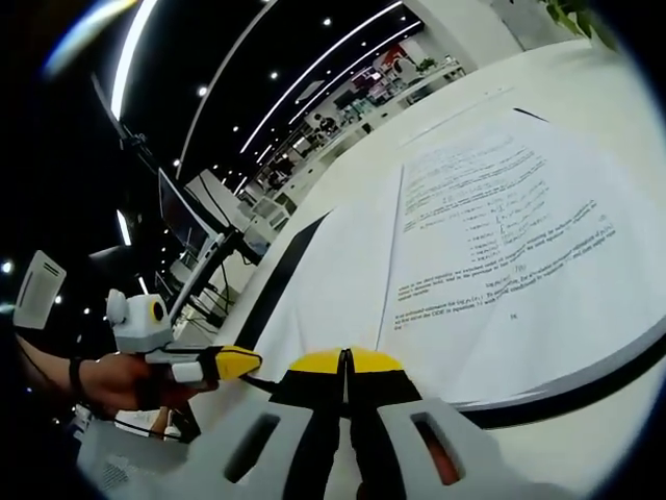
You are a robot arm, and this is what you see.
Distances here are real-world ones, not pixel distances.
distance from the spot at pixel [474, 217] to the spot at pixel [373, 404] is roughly 13 cm
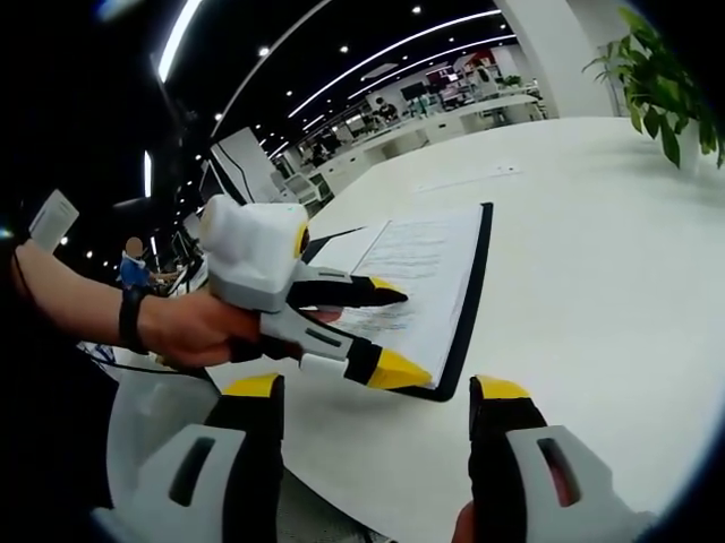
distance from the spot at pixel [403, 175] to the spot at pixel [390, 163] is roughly 35 cm
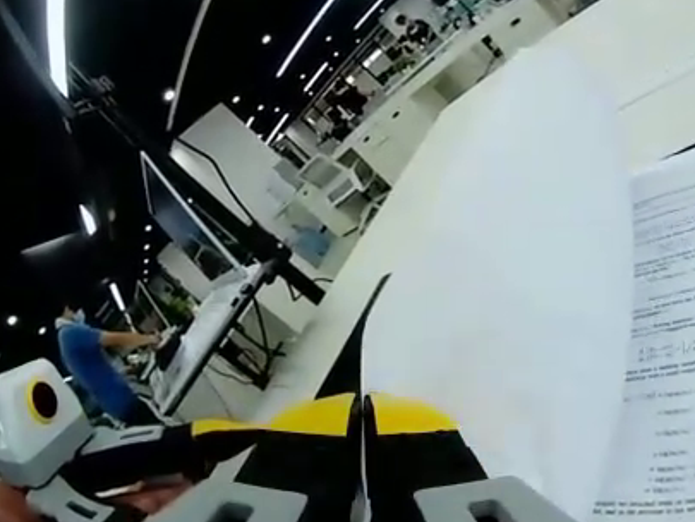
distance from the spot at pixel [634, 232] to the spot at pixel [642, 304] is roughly 6 cm
